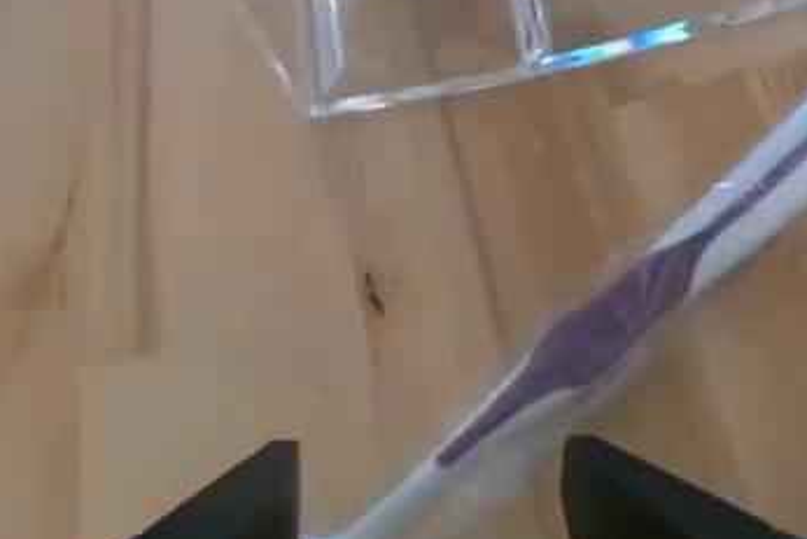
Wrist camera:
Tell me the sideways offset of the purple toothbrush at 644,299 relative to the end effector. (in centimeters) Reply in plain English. Compared with the fingertips, the purple toothbrush at 644,299 sits off to the side by 4.2 centimeters to the right.
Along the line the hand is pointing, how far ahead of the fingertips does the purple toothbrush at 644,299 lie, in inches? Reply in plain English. In the gripper's forward direction, the gap from the tips to the purple toothbrush at 644,299 measures 1.6 inches.
